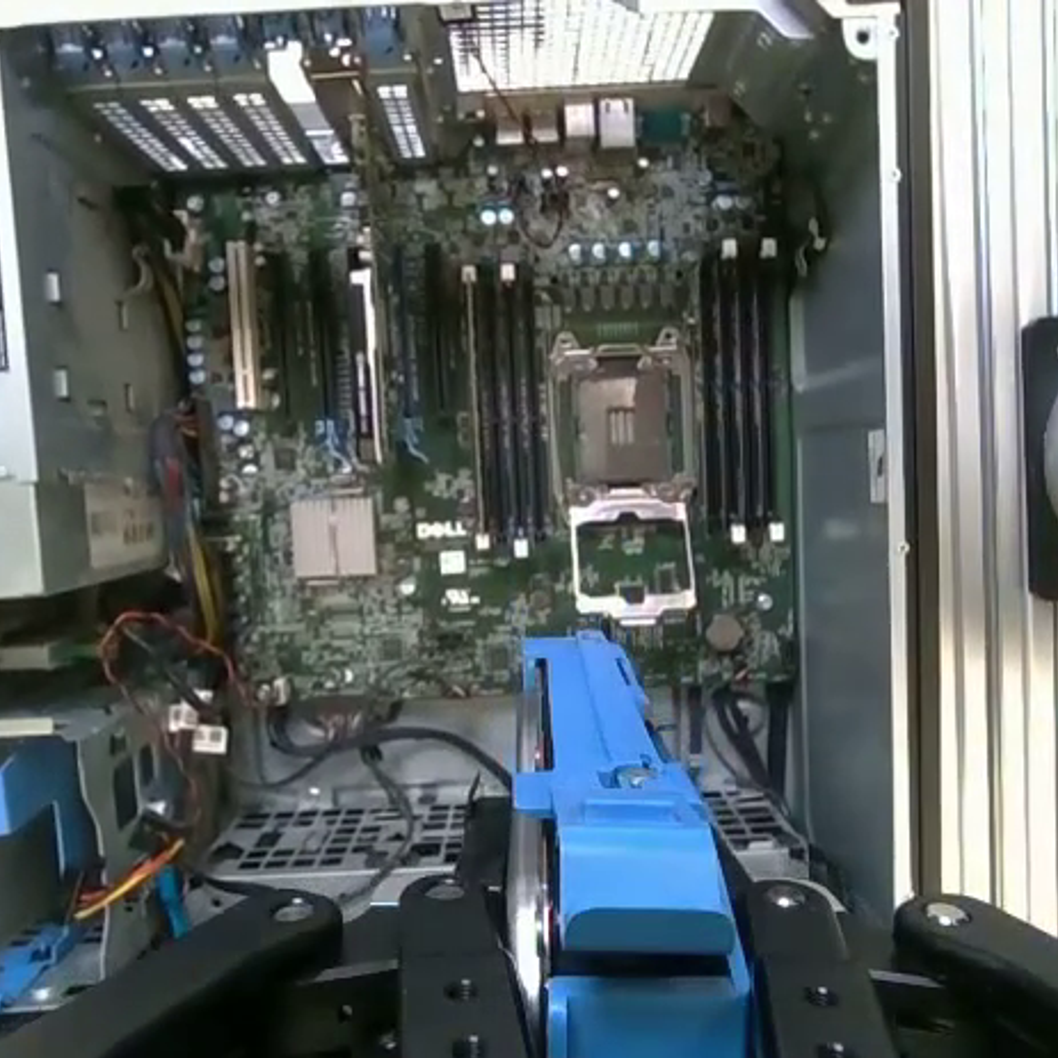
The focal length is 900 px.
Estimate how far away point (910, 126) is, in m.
0.327
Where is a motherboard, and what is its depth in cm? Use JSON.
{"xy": [487, 375], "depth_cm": 47.6}
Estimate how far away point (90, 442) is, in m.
0.381
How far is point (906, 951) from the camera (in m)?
0.101
